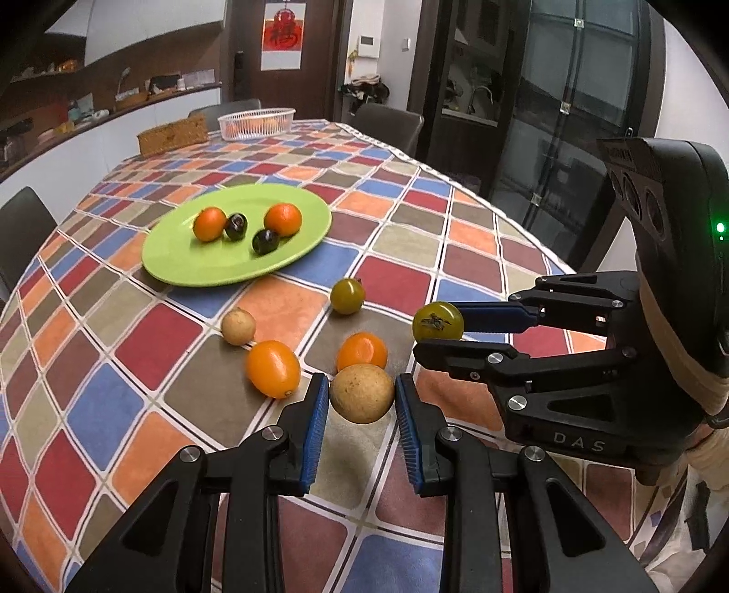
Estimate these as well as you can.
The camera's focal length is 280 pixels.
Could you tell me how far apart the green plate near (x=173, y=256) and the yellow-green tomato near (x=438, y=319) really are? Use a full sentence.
The distance separating the green plate near (x=173, y=256) and the yellow-green tomato near (x=438, y=319) is roughly 262 mm.
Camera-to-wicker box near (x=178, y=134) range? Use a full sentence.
Relative to the camera, the wicker box near (x=178, y=134) sits at a depth of 643 mm.
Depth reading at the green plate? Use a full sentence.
Relative to the camera, the green plate sits at a depth of 240 mm.
